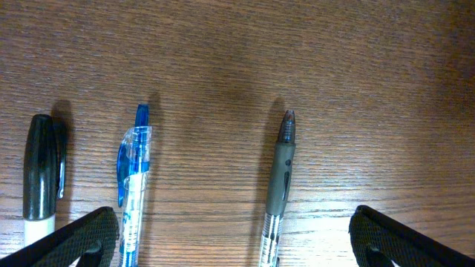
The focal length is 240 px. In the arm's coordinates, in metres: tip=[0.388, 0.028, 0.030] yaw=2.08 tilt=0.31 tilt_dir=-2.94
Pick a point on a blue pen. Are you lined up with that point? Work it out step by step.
Blue pen: pixel (134, 150)
Going straight down, the gripper lands at: (229, 183)
Offset right in the image ≈ -0.046 m
Offset up in the image ≈ 0.021 m
Image right, in the arm's axes = (cos(yaw), sin(yaw)) = (cos(2.08), sin(2.08)) = (-0.487, 0.873)
Image up, in the arm's axes = (-sin(yaw), cos(yaw)) = (-0.873, -0.487)
Move = offset right · image right + offset up · image up = -0.046 · (-0.487, 0.873) + 0.021 · (-0.873, -0.487) = (0.004, -0.050) m
Goal = tip + move = (0.388, 0.028) + (0.004, -0.050) = (0.392, -0.022) m
Distance to move = √(0.004² + (-0.050)²) = 0.050 m
Lined up (within 0.02 m)? 0.050 ≥ 0.02, so no
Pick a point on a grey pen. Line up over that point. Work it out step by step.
Grey pen: pixel (280, 171)
Going straight down, the gripper lands at: (229, 183)
Offset right in the image ≈ 0.026 m
Offset up in the image ≈ 0.010 m
Image right, in the arm's axes = (cos(yaw), sin(yaw)) = (cos(2.08), sin(2.08)) = (-0.487, 0.873)
Image up, in the arm's axes = (-sin(yaw), cos(yaw)) = (-0.873, -0.487)
Move = offset right · image right + offset up · image up = 0.026 · (-0.487, 0.873) + 0.010 · (-0.873, -0.487) = (-0.021, 0.018) m
Goal = tip + move = (0.388, 0.028) + (-0.021, 0.018) = (0.367, 0.046) m
Distance to move = √((-0.021)² + 0.018²) = 0.028 m
Lined up to begin with (within 0.02 m)? 0.028 ≥ 0.02, so no
